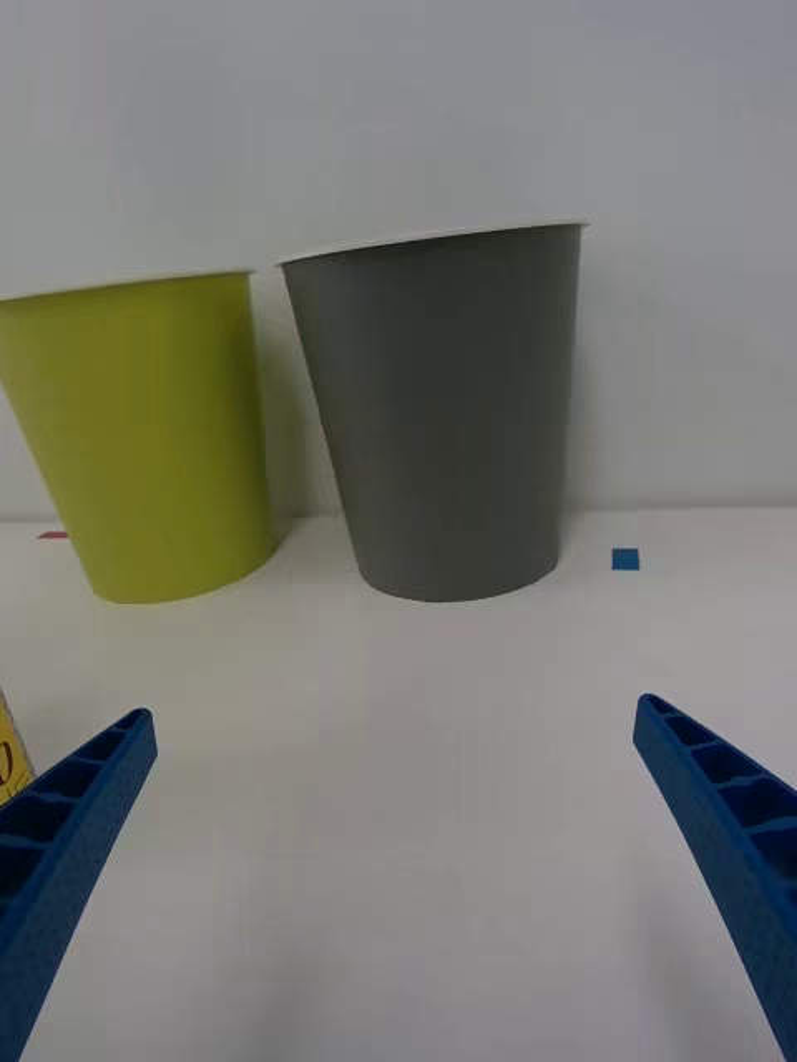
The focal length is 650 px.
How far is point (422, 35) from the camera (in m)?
0.470
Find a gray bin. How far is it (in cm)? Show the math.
Position in the image: (444, 404)
Edges: (431, 238), (470, 598)
Size in pixels = sqrt((470 - 431)**2 + (598 - 238)**2) = 362 px
Real size ~ 22.7 cm
Distance = focal length * real size / size in pixels = 650 * 22.7 / 362 = 40.8 cm
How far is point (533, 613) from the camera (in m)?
0.423
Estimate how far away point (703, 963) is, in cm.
20.5
